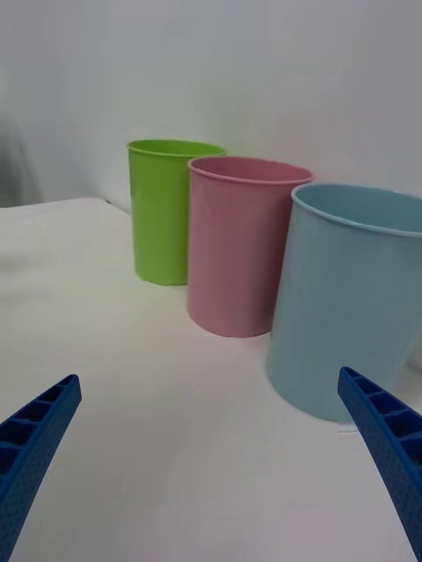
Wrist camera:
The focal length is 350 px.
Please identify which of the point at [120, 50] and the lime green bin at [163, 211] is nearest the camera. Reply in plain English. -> The lime green bin at [163, 211] is the nearer one.
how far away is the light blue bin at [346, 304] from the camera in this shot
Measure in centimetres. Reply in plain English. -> Roughly 31 centimetres.
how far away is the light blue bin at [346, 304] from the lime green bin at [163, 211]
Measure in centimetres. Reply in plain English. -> Approximately 33 centimetres.
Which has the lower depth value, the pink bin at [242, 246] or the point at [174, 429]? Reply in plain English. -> The point at [174, 429] sits closer.
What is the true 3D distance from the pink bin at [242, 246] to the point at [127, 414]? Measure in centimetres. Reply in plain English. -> ~23 centimetres
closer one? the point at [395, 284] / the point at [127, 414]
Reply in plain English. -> The point at [395, 284] is closer to the camera.
